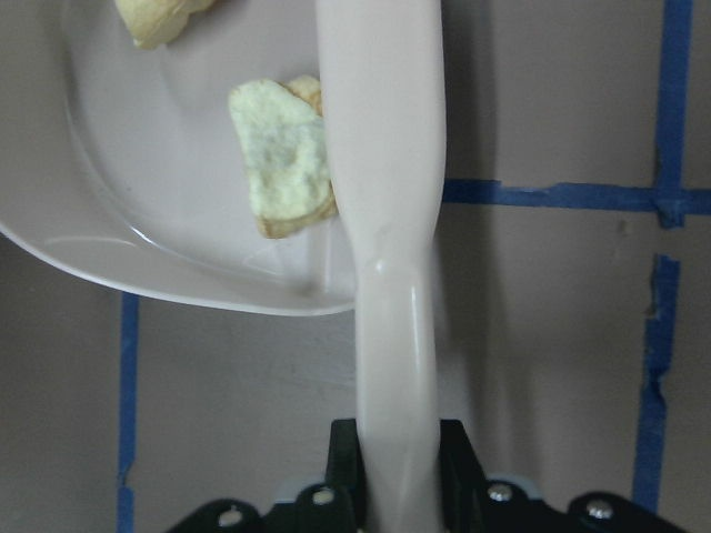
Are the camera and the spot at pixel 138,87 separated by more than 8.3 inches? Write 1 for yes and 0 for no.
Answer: 1
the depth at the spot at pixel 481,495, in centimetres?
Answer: About 11.2 centimetres.
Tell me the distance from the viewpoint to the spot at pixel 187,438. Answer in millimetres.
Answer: About 273 millimetres.
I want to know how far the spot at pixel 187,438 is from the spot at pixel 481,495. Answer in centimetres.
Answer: About 20.3 centimetres.
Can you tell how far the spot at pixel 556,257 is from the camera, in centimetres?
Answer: About 21.8 centimetres.
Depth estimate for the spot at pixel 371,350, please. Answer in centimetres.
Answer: About 14.2 centimetres.
